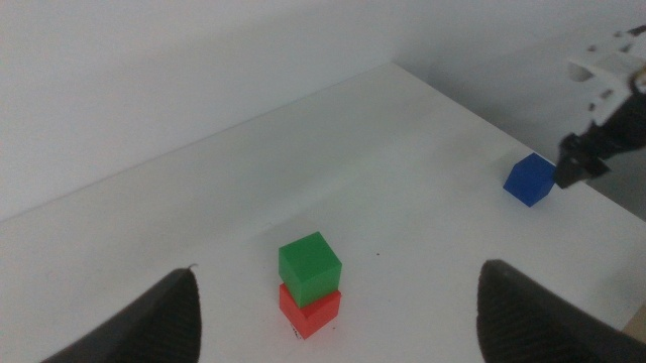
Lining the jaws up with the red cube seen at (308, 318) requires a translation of 2 centimetres to the left and 25 centimetres down.
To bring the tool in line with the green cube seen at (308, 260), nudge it left.
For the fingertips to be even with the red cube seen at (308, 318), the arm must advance 30 centimetres.
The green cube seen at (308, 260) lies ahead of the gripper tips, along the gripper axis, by 31 centimetres.
